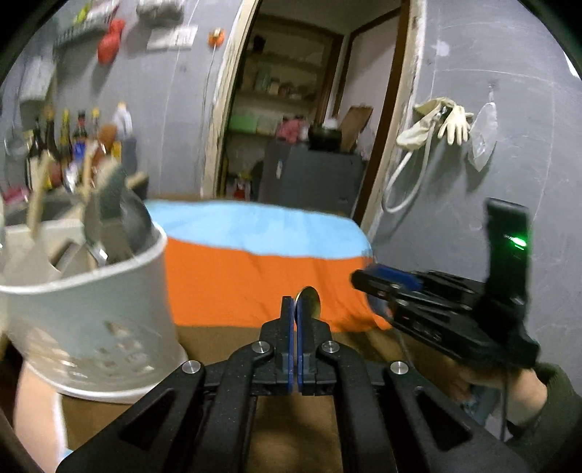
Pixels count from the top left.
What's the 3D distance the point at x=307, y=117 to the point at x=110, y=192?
approximately 213.7 centimeters

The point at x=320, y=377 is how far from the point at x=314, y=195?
approximately 122.7 centimeters

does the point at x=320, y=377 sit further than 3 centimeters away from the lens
yes

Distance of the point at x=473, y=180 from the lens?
approximately 56.8 centimeters

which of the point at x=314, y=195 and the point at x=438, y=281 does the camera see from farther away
the point at x=314, y=195

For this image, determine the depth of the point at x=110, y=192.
approximately 8.4 centimeters

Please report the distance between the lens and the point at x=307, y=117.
approximately 185.1 centimeters

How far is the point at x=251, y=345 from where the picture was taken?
approximately 8.0 centimeters

